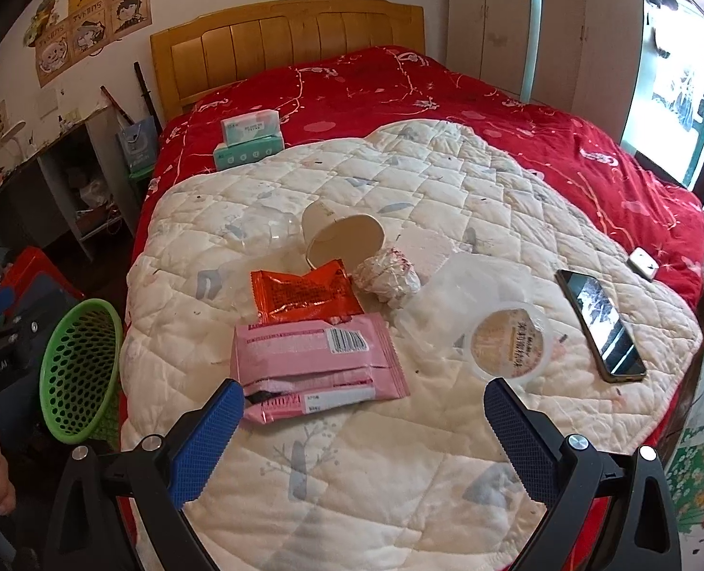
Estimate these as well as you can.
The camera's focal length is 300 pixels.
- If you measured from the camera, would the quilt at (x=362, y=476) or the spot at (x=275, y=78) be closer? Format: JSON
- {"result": "quilt at (x=362, y=476)"}
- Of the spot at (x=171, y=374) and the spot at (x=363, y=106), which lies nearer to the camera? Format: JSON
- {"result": "spot at (x=171, y=374)"}
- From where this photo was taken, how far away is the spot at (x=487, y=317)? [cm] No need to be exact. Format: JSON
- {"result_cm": 20}
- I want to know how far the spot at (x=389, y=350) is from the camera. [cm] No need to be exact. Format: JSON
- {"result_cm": 24}
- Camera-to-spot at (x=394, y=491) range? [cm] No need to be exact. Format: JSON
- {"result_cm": 16}
